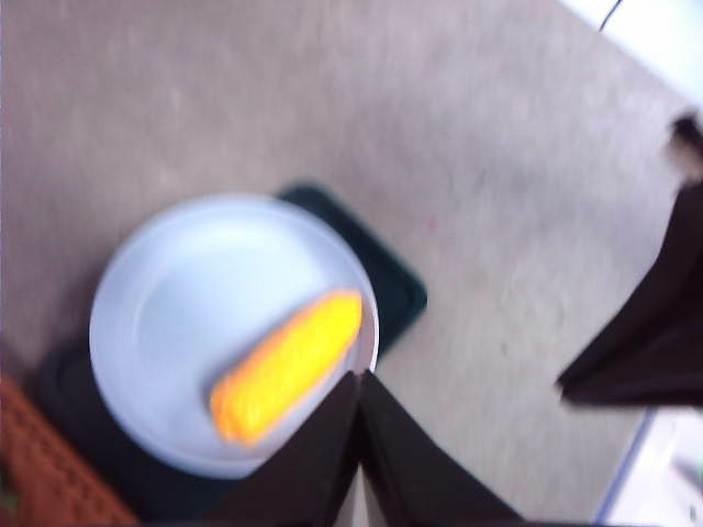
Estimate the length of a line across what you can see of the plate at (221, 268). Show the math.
Actual size ≈ 20.9 cm
Opposite edges: (115, 418), (333, 232)
Apparent size = √((333 − 115)² + (418 − 232)²) = 287 px
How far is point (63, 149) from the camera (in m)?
0.434
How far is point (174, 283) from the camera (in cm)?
39.5
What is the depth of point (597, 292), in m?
0.502
